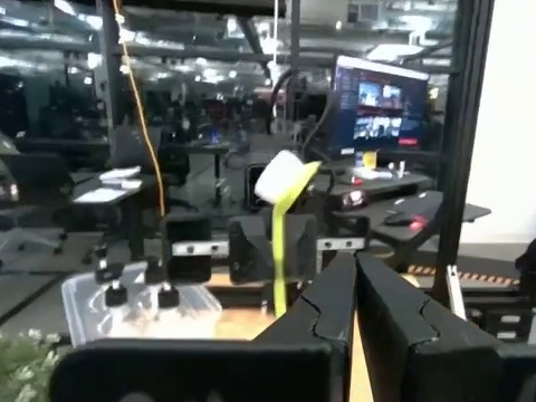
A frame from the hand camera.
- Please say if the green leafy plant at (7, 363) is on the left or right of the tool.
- left
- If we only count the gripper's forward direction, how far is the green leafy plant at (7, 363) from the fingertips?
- about 18.6 centimetres
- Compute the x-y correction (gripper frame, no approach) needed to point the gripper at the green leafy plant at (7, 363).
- left by 32.6 centimetres, down by 21.7 centimetres
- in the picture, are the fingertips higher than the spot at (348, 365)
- yes
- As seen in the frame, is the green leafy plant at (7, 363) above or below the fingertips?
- below
